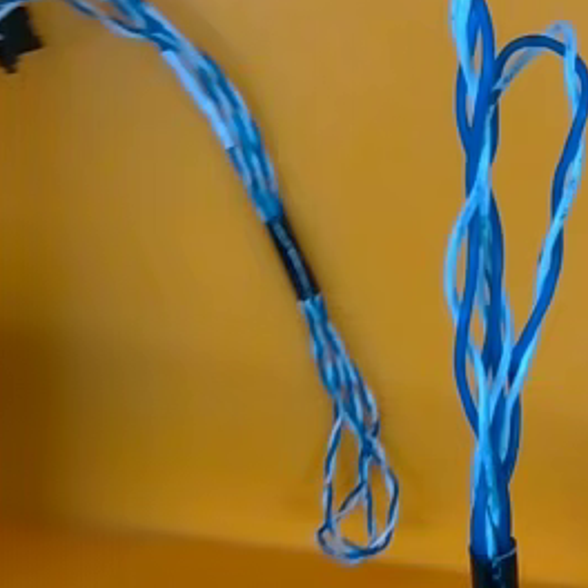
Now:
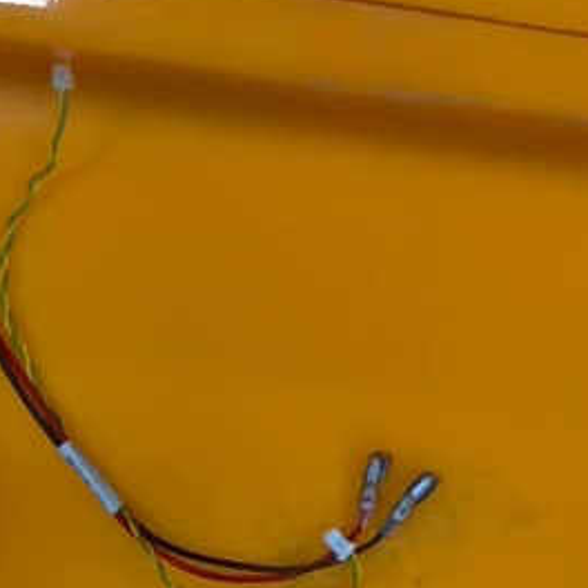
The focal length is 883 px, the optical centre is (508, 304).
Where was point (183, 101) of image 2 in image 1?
out of view
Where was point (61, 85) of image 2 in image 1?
out of view
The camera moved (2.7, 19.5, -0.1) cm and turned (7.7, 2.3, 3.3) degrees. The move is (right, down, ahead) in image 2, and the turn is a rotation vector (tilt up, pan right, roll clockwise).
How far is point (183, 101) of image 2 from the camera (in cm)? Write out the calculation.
In image 1: out of view, so can't triangulate
Estimated depth ≈ 22.3 cm
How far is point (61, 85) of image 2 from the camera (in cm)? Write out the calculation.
In image 1: out of view, so can't triangulate
Estimated depth ≈ 21.7 cm
